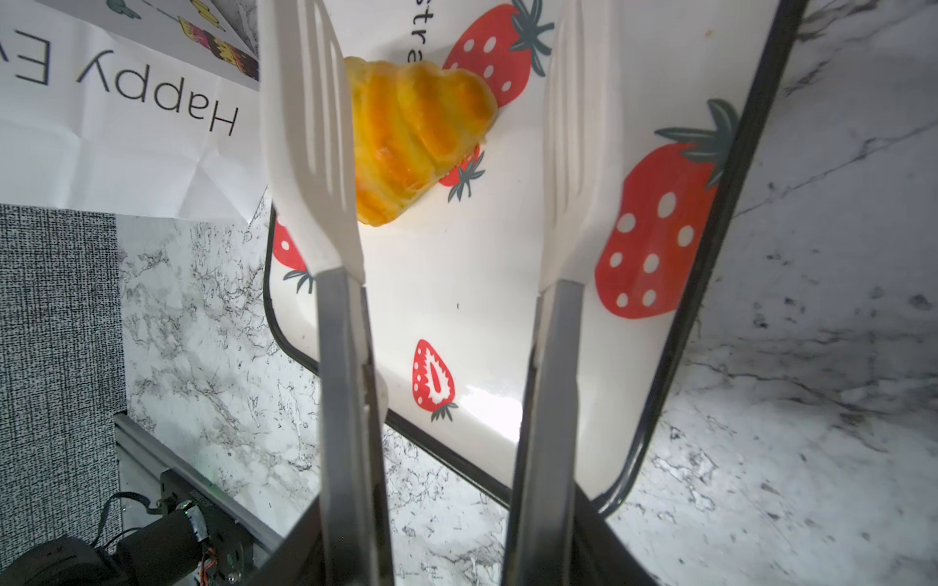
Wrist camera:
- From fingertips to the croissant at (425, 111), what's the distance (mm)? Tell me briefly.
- Something like 138 millimetres.
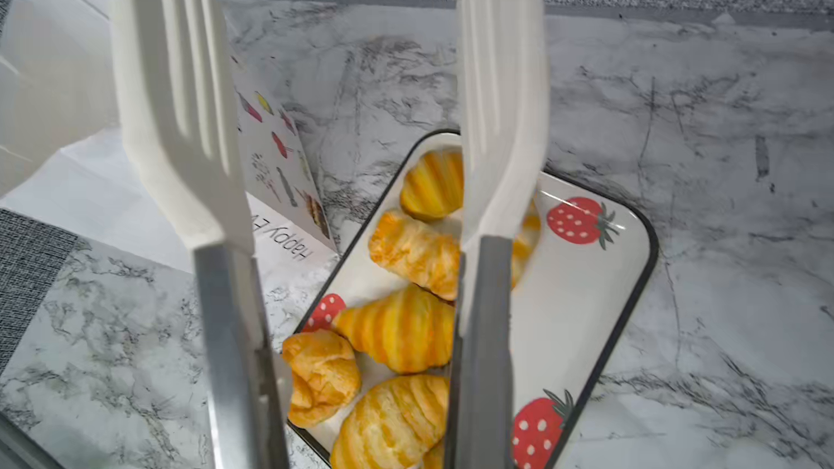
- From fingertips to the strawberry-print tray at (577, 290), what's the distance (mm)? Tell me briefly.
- Something like 330 millimetres.
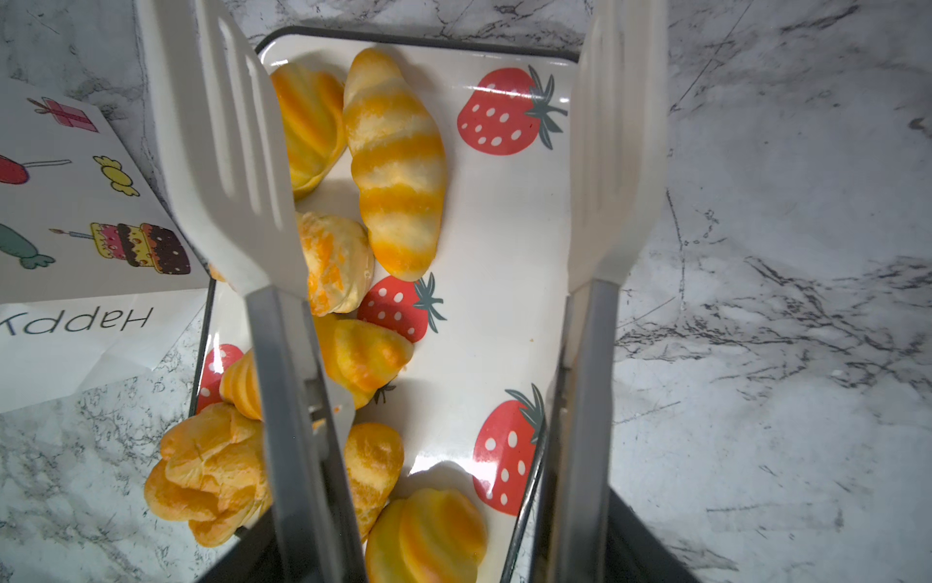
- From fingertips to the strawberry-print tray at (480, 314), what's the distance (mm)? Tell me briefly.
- Something like 120 millimetres.
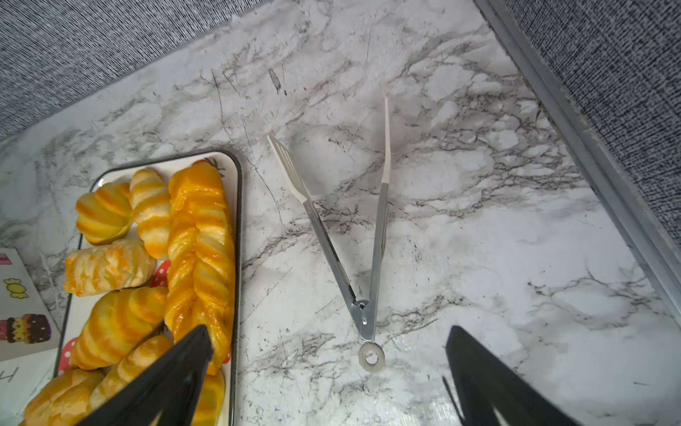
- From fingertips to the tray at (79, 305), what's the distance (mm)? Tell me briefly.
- Something like 445 millimetres.
